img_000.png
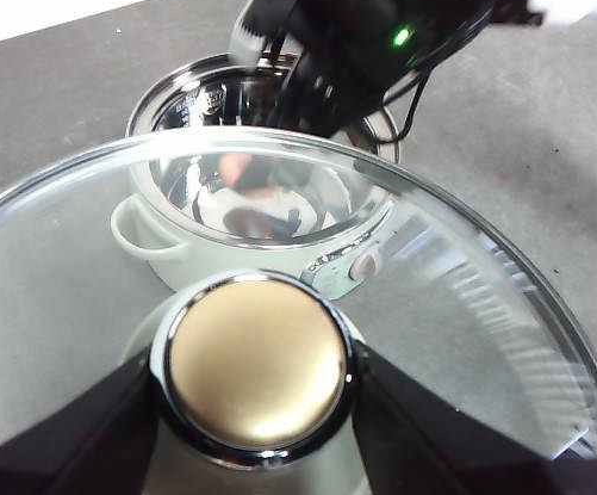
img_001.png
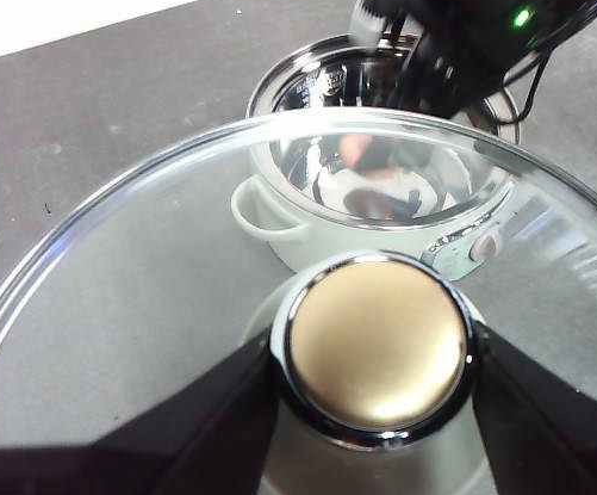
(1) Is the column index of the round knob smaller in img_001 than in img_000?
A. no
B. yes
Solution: A
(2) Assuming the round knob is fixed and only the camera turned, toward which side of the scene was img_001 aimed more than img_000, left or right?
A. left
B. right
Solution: A
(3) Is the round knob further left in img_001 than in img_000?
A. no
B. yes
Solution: A
